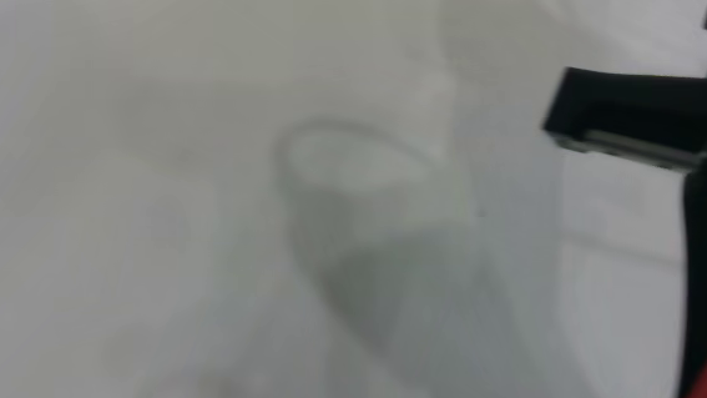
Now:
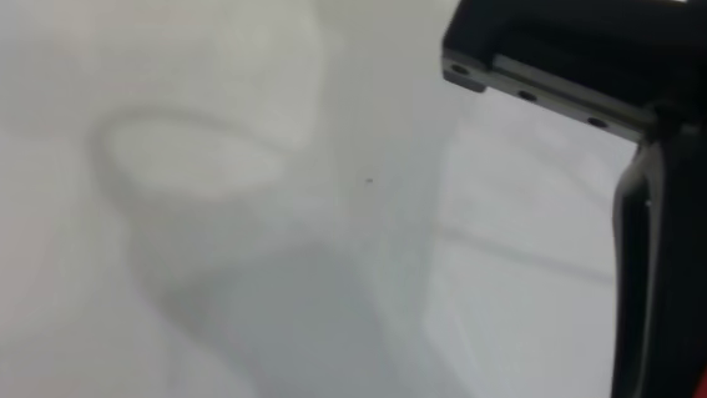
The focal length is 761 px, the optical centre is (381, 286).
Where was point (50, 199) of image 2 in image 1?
[203, 247]
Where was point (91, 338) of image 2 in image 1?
[239, 366]
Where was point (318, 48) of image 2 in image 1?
[428, 96]
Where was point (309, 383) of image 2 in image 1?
out of view
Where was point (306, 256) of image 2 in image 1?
[420, 288]
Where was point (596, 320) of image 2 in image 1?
out of view
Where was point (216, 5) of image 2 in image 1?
[336, 66]
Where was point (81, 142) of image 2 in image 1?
[227, 197]
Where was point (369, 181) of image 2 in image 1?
[477, 217]
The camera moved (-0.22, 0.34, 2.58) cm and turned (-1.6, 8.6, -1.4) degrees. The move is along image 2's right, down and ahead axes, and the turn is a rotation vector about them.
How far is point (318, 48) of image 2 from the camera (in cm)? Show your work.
In image 1: (428, 96)
Lens distortion: small
With the camera's turn undone = (428, 96) rotated by (1.6, -8.6, 1.4) degrees = (318, 73)
Shift in y = 73 - 48 = 25 px
Pixels from centre = 73 - 286 = -213 px
Depth = (focal length · move down - pixels from centre · move ahead) / shift = (761 · 0.34 - (-213) · 2.58) / 25 = (258.74 - (-549.54)) / 25 = 808.28 / 25 = 32.3 cm
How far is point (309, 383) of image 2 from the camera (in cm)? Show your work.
In image 1: out of view, so can't triangulate
Depth ≈ 25.9 cm
